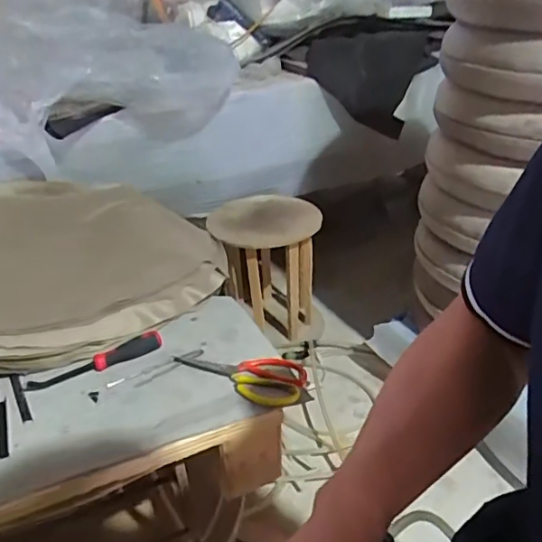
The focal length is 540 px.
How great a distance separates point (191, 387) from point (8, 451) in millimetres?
242

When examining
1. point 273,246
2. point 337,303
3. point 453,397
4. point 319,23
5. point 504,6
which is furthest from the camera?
point 337,303

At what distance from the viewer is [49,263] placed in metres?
1.26

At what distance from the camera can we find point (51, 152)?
129.8 cm

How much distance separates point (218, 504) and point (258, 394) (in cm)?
34.3

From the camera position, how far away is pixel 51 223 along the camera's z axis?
52.79 inches

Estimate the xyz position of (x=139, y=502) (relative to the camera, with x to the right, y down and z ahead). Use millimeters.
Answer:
(-247, 435, 1015)

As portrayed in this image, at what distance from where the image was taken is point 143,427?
692 millimetres

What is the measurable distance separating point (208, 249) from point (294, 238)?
29.5cm

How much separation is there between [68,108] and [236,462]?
1007 millimetres

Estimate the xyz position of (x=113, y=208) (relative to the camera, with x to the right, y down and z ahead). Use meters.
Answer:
(-0.349, -0.139, 1.196)

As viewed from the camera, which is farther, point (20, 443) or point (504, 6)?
point (504, 6)

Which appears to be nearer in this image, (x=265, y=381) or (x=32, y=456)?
(x=32, y=456)

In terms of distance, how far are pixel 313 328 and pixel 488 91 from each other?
2.637 feet

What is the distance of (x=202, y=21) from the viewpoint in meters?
1.46

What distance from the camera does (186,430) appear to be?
688 millimetres

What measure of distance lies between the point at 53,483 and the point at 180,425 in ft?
0.52

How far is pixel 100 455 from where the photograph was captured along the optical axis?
2.153 ft

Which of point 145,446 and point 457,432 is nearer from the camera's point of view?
point 457,432

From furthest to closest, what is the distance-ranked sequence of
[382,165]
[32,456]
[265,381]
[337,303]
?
[337,303] > [382,165] > [265,381] > [32,456]

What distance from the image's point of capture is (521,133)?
3.125 feet

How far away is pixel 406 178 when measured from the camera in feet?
7.15

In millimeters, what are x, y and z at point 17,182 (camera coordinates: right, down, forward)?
(-638, -222, 1363)
